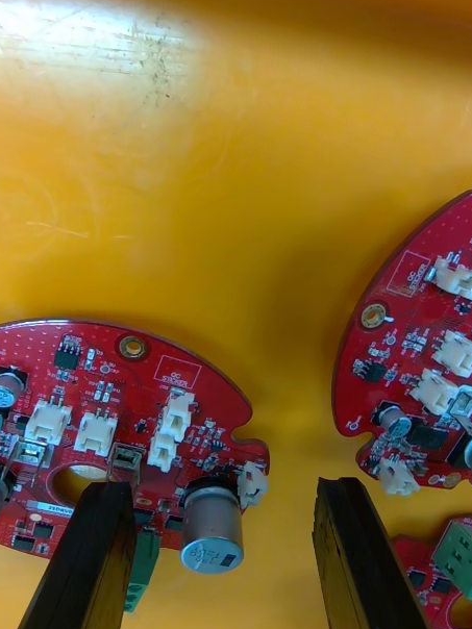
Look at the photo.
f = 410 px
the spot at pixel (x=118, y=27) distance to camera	3.1 in
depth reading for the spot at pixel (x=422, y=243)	3.4 in
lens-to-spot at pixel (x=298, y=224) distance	3.9 in
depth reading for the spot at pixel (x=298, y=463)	4.9 in
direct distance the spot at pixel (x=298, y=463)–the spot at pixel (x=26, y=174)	4.2 in
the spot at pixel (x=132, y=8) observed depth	3.1 in
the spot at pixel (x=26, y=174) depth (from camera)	3.5 in
